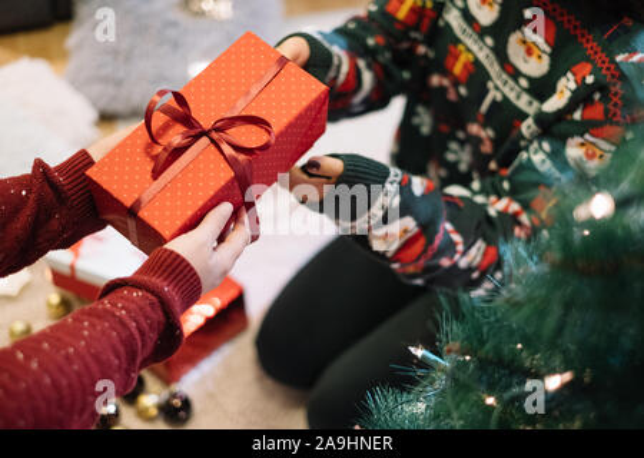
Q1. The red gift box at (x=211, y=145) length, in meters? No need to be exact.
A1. 0.23 m.

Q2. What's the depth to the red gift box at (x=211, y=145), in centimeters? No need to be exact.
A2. 81 cm.

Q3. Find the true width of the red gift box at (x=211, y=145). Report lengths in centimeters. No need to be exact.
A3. 14 cm.

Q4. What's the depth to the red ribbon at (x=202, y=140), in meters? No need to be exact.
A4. 0.81 m.

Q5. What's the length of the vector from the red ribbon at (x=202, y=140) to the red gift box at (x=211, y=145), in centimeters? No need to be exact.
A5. 1 cm.

